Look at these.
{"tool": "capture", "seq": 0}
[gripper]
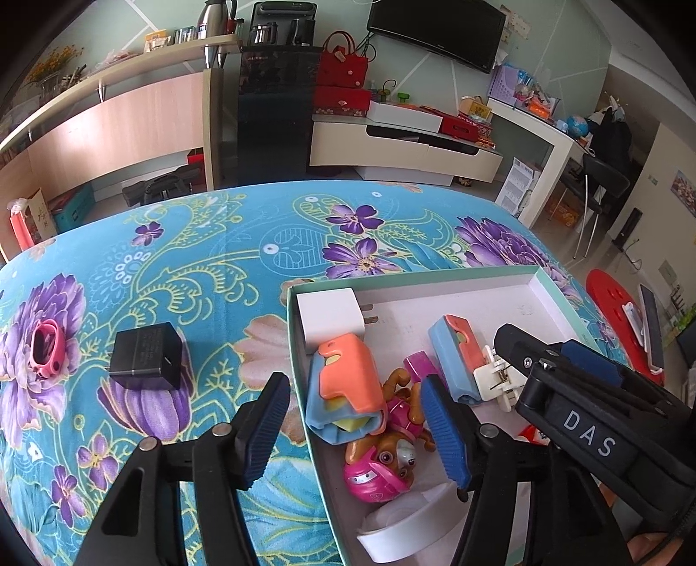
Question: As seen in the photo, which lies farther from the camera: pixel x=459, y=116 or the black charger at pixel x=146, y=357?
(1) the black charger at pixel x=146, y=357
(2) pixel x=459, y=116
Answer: (2)

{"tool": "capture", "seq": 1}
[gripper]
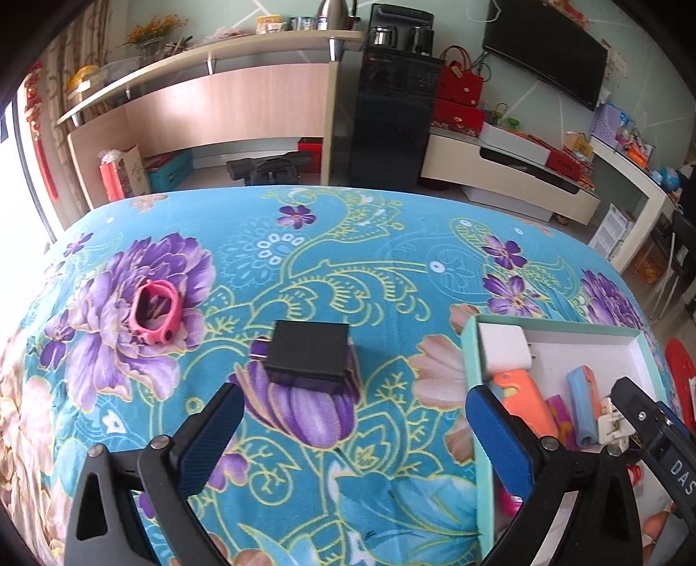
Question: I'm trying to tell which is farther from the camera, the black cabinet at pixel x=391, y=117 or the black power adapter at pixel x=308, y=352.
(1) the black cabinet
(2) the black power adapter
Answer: (1)

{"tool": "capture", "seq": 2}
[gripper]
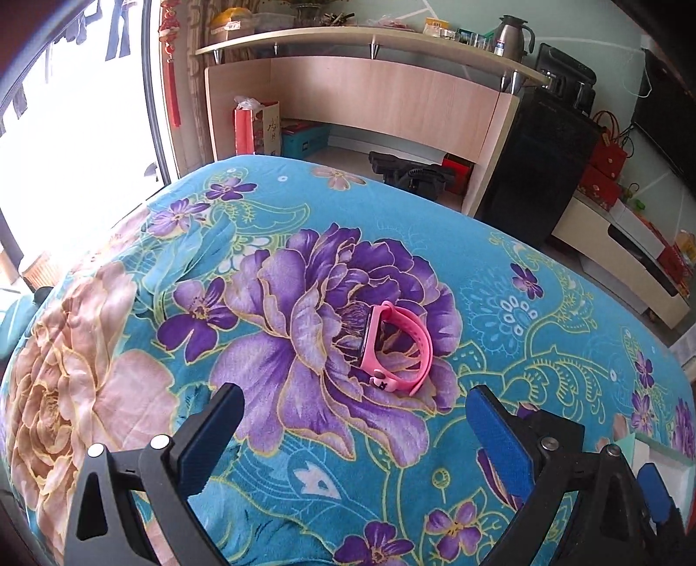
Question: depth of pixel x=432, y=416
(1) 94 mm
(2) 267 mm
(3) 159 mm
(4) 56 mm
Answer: (3)

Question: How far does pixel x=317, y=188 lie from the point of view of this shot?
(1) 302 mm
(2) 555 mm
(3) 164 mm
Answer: (1)

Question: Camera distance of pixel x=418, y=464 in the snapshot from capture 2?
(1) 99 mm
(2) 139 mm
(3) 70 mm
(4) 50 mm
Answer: (2)

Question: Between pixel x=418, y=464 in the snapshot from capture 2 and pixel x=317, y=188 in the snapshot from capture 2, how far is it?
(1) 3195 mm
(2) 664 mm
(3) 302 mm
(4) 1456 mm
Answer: (3)

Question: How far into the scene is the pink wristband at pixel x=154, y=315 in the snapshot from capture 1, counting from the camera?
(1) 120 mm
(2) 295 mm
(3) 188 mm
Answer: (3)

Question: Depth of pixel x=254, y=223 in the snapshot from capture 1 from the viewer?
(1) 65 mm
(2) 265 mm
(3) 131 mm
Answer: (2)

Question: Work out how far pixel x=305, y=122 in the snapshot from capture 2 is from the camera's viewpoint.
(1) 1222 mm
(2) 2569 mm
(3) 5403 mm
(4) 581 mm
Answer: (1)

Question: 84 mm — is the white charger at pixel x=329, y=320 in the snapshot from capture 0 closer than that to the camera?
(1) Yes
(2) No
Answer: (2)

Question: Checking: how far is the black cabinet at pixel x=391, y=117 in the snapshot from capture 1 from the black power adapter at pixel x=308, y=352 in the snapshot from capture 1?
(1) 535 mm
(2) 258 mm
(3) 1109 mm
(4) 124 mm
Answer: (3)

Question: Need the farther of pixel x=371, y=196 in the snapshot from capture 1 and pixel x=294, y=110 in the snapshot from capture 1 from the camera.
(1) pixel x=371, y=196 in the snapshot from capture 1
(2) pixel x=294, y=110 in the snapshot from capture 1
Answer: (2)

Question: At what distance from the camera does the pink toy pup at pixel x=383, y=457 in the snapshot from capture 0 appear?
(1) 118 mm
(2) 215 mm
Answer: (1)

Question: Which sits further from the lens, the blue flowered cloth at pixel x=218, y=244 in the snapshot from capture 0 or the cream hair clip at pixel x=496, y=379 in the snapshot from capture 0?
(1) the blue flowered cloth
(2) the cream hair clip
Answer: (1)

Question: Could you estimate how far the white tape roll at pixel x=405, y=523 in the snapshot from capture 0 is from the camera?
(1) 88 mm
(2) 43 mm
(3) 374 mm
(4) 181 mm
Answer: (1)

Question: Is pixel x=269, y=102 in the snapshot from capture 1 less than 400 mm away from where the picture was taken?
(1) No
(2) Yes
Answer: (1)

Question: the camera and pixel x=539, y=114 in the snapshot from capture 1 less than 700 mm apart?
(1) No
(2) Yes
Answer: (1)

